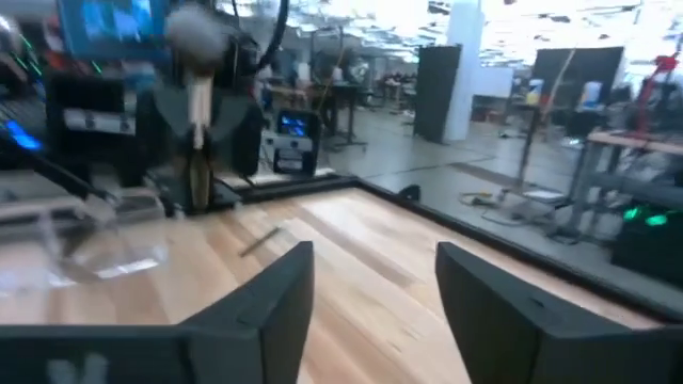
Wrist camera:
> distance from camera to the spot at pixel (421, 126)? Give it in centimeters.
526.2 centimeters
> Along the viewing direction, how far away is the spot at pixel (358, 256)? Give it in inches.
20.9 inches
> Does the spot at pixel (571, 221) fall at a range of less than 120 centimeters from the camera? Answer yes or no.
no
